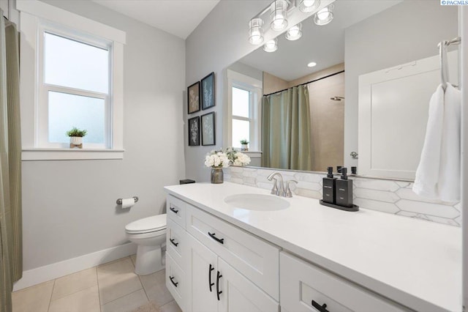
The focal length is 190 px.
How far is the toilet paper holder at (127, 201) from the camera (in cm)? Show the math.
Edges: (115, 203), (138, 200)
True span ≈ 24.4 cm
Span in the image = √((138 - 115)² + (203 - 200)²) = 23 px
Depth = focal length × true span / span in the image = 190 × 24.4 / 23 = 201.6 cm
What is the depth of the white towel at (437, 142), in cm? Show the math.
Edges: (456, 87), (434, 199)
True span ≈ 31.3 cm
Span in the image = √((456 - 434)² + (199 - 87)²) = 114 px
Depth = focal length × true span / span in the image = 190 × 31.3 / 114 = 52.2 cm
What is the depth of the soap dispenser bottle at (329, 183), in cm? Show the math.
Edges: (329, 166), (328, 203)
True span ≈ 18.9 cm
Span in the image = √((329 - 328)² + (203 - 166)²) = 37 px
Depth = focal length × true span / span in the image = 190 × 18.9 / 37 = 97.1 cm
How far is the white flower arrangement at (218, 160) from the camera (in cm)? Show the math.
Edges: (204, 160), (229, 160)
True span ≈ 22.1 cm
Span in the image = 229 - 204 = 25 px
Depth = focal length × true span / span in the image = 190 × 22.1 / 25 = 168.0 cm
